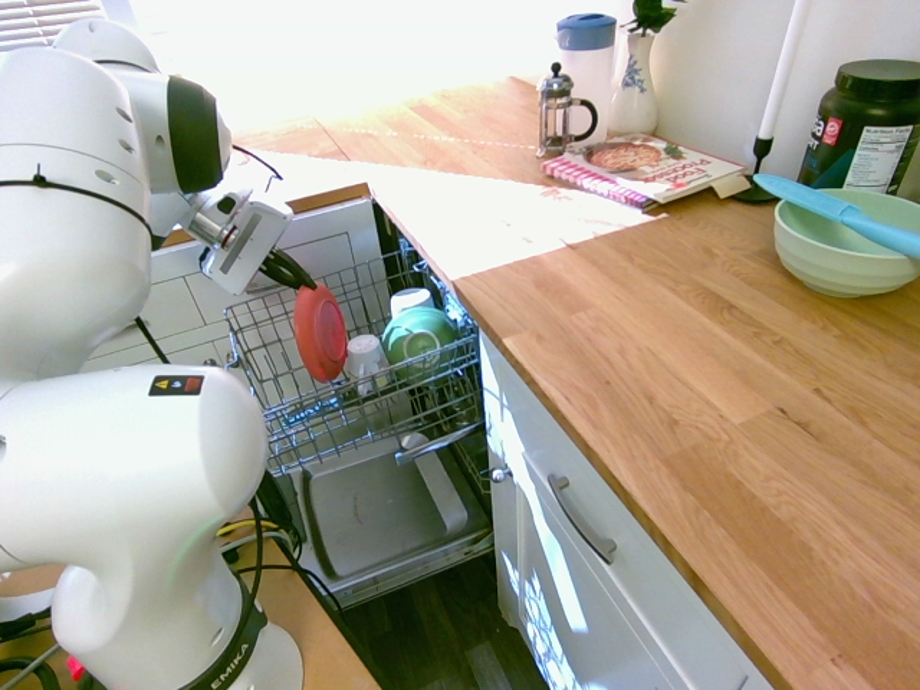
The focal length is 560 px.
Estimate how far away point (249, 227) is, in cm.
95.8
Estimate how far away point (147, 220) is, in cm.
82.4
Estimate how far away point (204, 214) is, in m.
0.929
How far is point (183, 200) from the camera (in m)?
0.855
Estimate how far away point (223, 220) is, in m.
0.933
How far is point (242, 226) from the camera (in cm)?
95.5
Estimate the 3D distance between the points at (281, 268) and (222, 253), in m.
0.103
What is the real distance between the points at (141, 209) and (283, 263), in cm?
23.9
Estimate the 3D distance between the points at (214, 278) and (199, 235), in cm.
9.4
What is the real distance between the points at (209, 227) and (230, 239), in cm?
3.8
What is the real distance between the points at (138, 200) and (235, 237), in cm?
17.3
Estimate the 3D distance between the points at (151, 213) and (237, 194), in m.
0.139
